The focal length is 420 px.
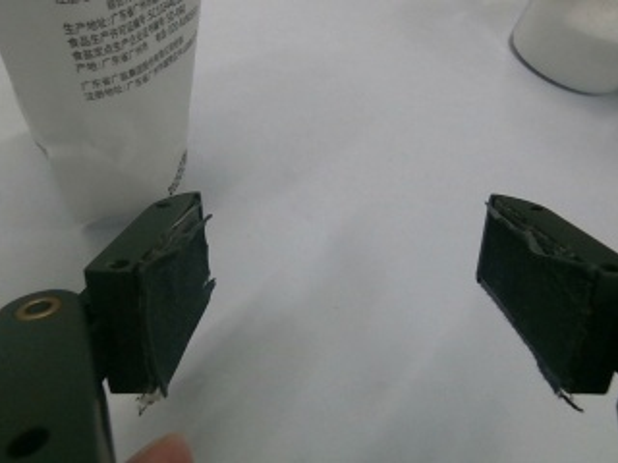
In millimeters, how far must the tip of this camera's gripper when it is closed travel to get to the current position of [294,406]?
52

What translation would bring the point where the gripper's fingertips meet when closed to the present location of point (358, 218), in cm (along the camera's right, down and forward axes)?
(0.8, -0.7, 5.5)

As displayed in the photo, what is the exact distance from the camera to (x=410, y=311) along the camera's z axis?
14.6 cm

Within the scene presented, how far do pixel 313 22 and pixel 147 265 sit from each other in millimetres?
222

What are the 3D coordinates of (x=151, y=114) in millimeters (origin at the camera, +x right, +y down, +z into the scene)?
(-45, -33, 119)

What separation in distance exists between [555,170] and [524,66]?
0.096 metres

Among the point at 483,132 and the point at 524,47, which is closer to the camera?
the point at 483,132

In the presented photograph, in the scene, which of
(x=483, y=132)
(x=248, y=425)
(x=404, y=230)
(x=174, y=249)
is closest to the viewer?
(x=174, y=249)

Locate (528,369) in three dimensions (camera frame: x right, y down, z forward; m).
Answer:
(0.075, 0.047, 0.141)

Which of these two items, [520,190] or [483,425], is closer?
[483,425]

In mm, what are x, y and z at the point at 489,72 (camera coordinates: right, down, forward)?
(111, -98, 254)

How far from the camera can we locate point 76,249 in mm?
137

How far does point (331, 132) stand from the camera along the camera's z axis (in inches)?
7.61

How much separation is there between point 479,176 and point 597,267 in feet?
0.437

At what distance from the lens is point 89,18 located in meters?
0.090

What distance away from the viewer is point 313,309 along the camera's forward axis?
0.140m

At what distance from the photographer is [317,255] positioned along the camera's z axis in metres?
0.152

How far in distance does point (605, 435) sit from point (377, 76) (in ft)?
0.617

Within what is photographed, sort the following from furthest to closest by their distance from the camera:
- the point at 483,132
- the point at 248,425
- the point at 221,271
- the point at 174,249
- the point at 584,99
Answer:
the point at 584,99 > the point at 483,132 > the point at 221,271 > the point at 248,425 > the point at 174,249

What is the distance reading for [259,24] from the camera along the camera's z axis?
23.6cm

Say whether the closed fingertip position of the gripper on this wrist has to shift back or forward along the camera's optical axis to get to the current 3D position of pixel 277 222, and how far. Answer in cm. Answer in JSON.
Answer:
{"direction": "forward", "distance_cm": 4.7}

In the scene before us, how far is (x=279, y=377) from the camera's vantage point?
0.410 feet

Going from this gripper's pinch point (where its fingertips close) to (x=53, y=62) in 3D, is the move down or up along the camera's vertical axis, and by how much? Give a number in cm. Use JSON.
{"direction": "up", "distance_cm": 3.9}

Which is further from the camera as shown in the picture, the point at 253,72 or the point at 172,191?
the point at 253,72

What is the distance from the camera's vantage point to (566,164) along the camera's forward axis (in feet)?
0.701

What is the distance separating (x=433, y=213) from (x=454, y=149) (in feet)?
0.154
